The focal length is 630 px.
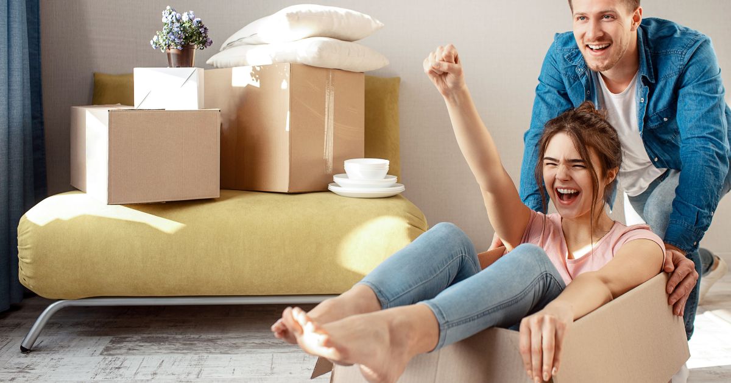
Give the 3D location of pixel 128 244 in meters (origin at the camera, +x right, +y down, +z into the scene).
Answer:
(-0.70, 0.16, 1.85)

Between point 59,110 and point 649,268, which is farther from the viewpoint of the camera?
point 59,110

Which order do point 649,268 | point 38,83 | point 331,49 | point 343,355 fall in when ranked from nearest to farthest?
point 343,355 < point 649,268 < point 331,49 < point 38,83

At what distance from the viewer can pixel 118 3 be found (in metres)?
2.61

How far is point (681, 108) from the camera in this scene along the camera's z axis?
1.58m

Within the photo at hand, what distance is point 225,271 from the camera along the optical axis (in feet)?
6.21

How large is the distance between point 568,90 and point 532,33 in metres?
1.22

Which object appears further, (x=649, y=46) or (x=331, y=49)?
(x=331, y=49)

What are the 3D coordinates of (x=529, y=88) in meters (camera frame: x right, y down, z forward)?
(0.75, -0.47, 2.85)

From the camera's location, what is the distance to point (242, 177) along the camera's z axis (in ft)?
7.39

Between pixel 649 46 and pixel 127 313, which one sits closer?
pixel 649 46

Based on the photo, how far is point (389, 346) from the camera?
0.91 m

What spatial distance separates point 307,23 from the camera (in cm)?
210

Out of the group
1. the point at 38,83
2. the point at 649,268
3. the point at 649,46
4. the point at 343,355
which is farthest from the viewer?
the point at 38,83

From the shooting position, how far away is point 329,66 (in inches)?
85.1

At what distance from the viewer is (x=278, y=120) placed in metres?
2.11

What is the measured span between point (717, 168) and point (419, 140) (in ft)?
4.87

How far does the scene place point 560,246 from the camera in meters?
1.47

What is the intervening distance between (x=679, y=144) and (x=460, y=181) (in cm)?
125

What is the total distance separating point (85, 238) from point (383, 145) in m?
1.21

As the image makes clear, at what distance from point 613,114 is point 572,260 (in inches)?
19.8

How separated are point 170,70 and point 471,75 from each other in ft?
4.43

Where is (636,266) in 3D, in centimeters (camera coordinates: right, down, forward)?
(53, 15, 124)
